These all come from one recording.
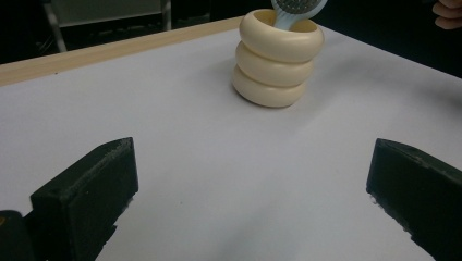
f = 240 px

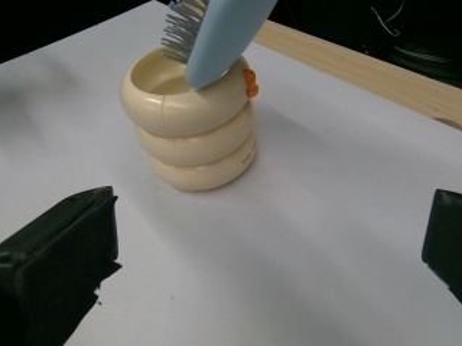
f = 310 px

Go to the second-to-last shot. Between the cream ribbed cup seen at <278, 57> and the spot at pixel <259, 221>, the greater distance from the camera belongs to the cream ribbed cup seen at <278, 57>.
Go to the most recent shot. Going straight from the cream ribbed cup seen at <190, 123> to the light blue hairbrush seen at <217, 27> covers 7.6 cm.
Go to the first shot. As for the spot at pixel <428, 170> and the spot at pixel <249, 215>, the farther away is the spot at pixel <249, 215>.
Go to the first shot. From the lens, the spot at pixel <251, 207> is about 20.7 cm away.
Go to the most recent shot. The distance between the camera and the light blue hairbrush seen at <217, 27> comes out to 15.8 cm.
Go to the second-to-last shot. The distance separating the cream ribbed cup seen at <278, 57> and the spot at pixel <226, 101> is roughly 8.8 cm.
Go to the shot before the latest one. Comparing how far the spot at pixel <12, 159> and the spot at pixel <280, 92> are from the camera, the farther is the spot at pixel <280, 92>.
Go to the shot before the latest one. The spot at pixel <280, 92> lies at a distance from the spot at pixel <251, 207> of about 15.2 cm.
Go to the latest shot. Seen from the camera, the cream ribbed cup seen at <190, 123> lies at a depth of 22.0 cm.
